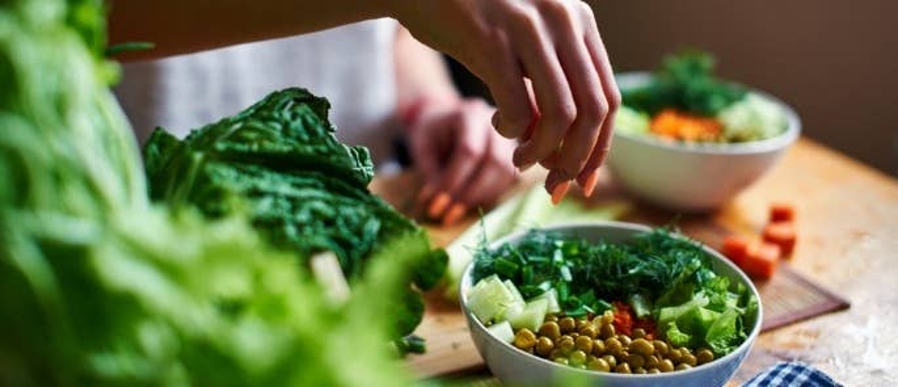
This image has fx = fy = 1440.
Say whether the background bowl seen at <692, 162> sits closer to the lens than the white shirt seen at <270, 71> does. True or false? true
Say whether the surface at <64, 224> sits closer to the lens than the bowl with salad seen at <695, 134> does. True or false? true
Say whether the surface at <484, 177> sits closer to the lens than the surface at <796, 72> does. True or false? true
Tell me how far into the scene the surface at <839, 276> sits, measured from the camera. Round it. Reply in plain English. From the viewpoint of this photo, the surface at <839, 276> is 1.1 m away.
Could you work out the distance between the bowl with salad seen at <695, 134> and the surface at <839, 276>? Round it. Reply in plain English. As the crow flies, the bowl with salad seen at <695, 134> to the surface at <839, 276> is 0.2 m.
